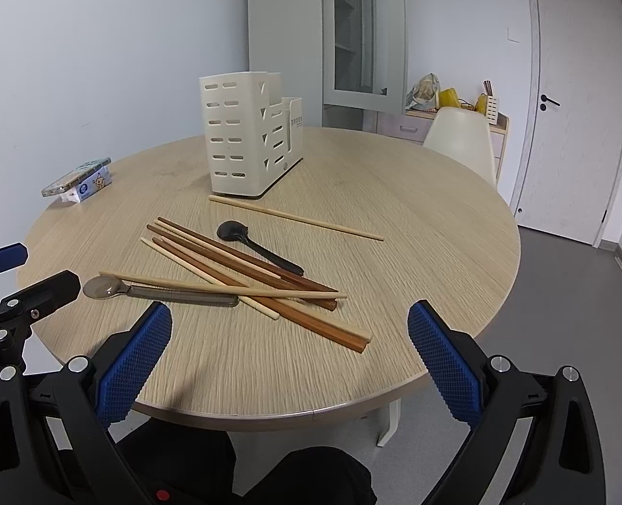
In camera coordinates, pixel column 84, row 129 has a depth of 0.658 m.
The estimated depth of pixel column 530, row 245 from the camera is 1.719 m.
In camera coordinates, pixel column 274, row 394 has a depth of 0.163 m.
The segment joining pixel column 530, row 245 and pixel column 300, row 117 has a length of 2.075 m.
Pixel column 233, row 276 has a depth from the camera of 0.251 m.
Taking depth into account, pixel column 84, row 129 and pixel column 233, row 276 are 0.866 m apart.
